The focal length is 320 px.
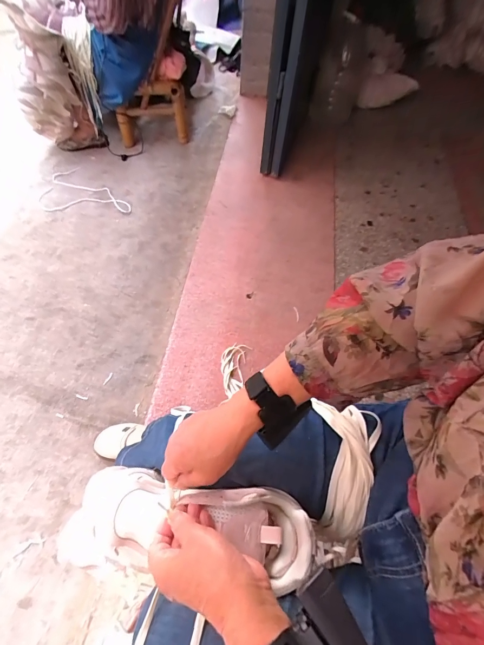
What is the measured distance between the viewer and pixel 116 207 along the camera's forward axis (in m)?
1.297

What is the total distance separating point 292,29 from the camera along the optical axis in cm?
85.3

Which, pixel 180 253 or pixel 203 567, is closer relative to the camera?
pixel 203 567

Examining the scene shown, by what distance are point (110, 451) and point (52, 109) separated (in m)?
1.323

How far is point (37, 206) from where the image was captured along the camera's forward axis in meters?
1.322

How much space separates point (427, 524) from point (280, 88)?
4.098 feet

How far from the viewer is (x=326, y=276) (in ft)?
3.733

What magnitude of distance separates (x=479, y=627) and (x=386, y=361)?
181mm

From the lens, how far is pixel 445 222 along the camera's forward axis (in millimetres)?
1322

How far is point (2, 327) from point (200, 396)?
27.38 inches

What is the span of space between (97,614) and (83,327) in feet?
2.348

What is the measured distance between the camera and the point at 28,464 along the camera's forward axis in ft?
2.684

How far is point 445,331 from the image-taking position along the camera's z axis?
0.247 m

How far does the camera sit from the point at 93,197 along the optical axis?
1.338 m

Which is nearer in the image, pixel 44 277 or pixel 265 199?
pixel 44 277

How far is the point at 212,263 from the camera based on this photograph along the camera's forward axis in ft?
3.766

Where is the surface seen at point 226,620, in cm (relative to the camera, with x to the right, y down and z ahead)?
(-1.1, 20.8, 22.4)

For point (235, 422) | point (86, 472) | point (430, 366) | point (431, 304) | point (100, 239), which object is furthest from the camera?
point (100, 239)

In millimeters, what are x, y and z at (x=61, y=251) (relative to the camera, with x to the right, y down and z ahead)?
(-662, -262, 1180)

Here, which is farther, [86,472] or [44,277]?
[44,277]

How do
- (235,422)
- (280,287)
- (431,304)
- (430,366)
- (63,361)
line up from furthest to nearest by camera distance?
(280,287)
(63,361)
(235,422)
(430,366)
(431,304)

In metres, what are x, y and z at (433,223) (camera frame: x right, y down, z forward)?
(0.787, -0.405, 1.316)

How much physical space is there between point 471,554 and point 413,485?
4.06 inches
